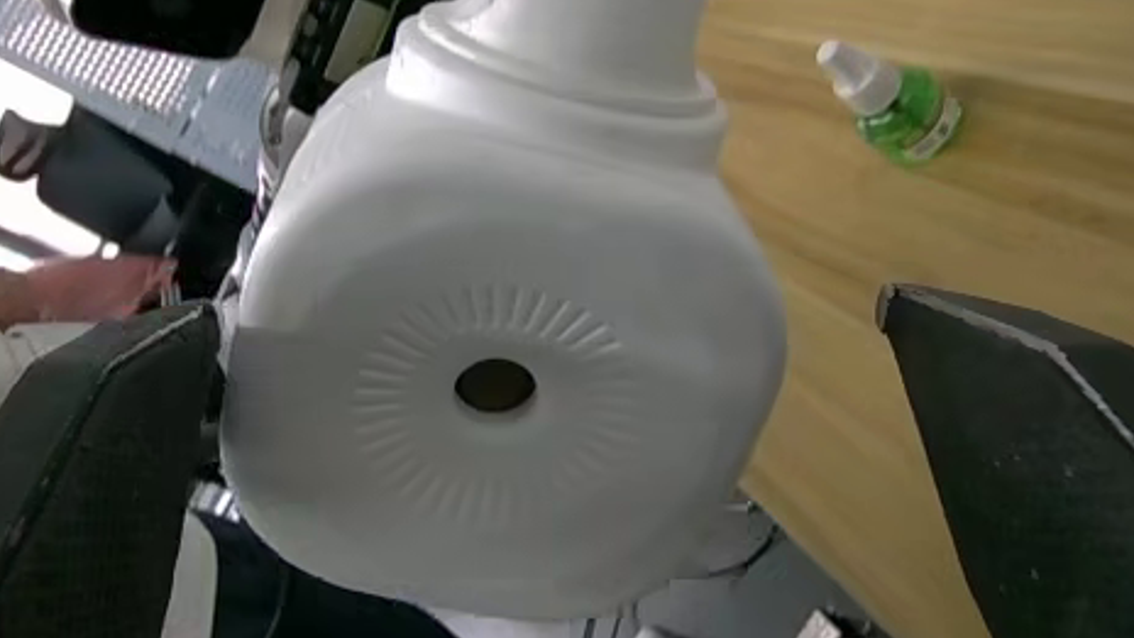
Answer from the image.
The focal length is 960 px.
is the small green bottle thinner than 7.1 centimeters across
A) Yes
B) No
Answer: A
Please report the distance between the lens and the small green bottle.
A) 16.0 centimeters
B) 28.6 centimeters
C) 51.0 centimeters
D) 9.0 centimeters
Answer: C
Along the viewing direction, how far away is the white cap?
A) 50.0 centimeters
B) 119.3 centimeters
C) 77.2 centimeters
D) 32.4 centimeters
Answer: A
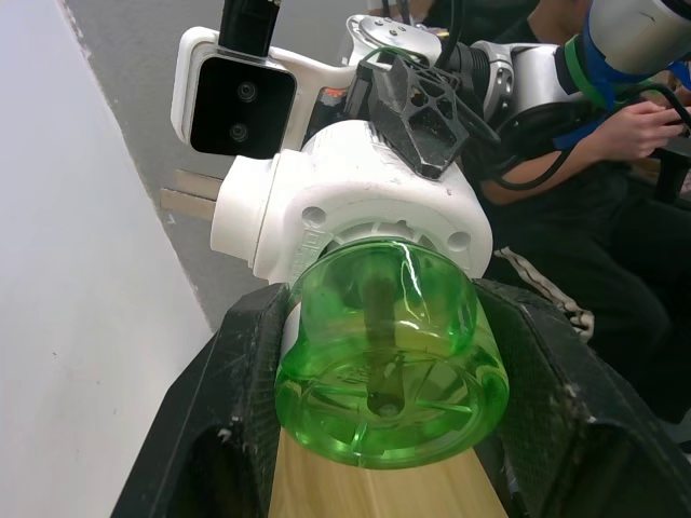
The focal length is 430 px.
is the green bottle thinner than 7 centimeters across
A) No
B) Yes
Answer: B
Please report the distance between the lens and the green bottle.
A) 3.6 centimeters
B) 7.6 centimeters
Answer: B
